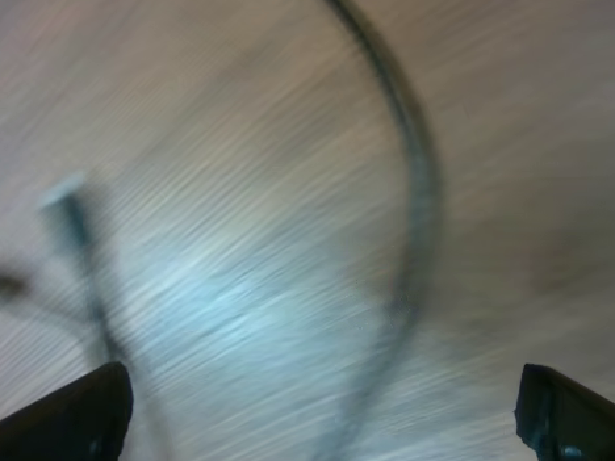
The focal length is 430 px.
**How far is the spot at pixel (x=387, y=430) from where the picture was taken, in inches? Just the number.**
5.5

**does the spot at pixel (x=292, y=67) sit further than 2.6 in away from the lens
True or false?**
True.

**Give the depth of the spot at pixel (x=147, y=217) relative to the camera. [inches] Just the number.**
6.9

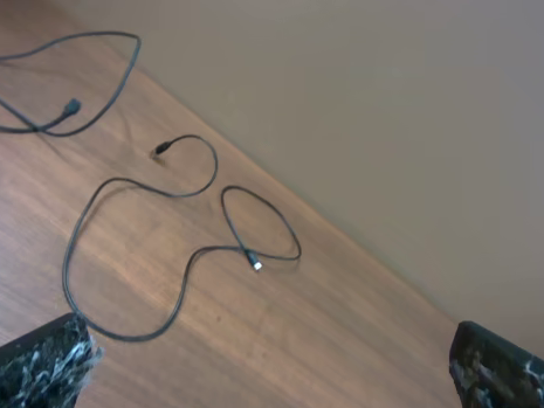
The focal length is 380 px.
**How far is the spot at pixel (x=167, y=263) from where the picture was taken, in inches? Just the number.**
16.4

**does the spot at pixel (x=359, y=202) sit further than 50 in away from the lens
True or false?**
False.

**Give the depth of the spot at pixel (x=350, y=265) relative to the camera. [inches] Just the number.**
26.0

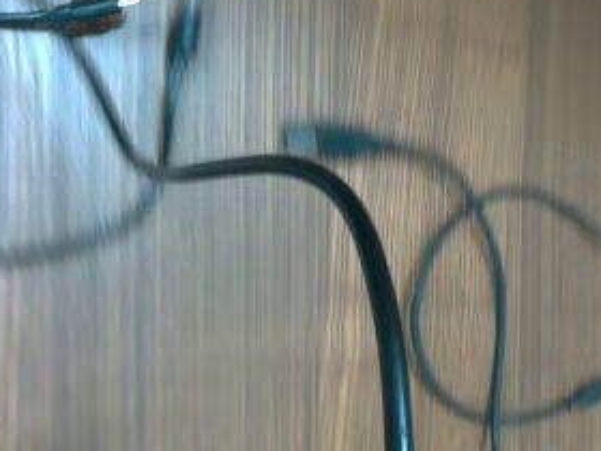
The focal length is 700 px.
**How far is the spot at pixel (x=479, y=409) from where the picture was taken, in inches? Just the number.**
13.5

**does the spot at pixel (x=162, y=299) sit further than 20 in away from the lens
True or false?**
False.

**Give the depth of the spot at pixel (x=132, y=368) relative to the camera. [inches] Just the number.**
10.7

